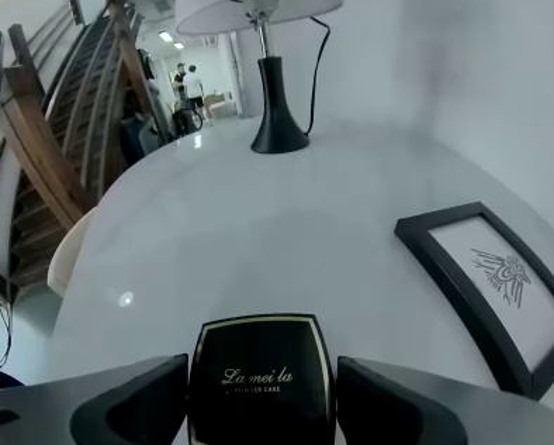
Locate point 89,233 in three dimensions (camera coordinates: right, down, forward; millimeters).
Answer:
(-250, 6, 223)

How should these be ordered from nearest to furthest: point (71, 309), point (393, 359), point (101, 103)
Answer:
point (393, 359) < point (71, 309) < point (101, 103)

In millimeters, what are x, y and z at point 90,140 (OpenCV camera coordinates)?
(-1247, -618, 1125)

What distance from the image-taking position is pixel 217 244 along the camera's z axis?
6.97 inches

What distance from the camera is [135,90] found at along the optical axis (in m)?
2.085

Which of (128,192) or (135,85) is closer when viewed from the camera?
(128,192)

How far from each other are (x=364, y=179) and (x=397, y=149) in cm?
12.5

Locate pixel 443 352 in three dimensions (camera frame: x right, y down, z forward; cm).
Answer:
(9.7, 6.9, 9.1)

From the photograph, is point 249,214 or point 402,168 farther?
point 402,168

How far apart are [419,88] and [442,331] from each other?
425 mm

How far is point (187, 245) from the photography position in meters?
0.180

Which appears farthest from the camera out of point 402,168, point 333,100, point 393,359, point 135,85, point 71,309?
point 135,85

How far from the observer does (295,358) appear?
0.295 ft

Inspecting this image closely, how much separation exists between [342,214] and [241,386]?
160 mm

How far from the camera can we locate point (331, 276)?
5.54 inches

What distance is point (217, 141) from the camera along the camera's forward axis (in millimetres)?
422

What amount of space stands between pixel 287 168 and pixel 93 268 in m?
0.257

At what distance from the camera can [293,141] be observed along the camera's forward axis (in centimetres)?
32.6

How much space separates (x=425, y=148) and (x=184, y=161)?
0.409 meters

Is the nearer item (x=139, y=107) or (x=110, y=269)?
(x=110, y=269)

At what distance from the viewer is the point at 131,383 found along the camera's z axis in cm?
5.3

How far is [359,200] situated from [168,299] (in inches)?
7.61

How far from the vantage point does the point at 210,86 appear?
3950mm
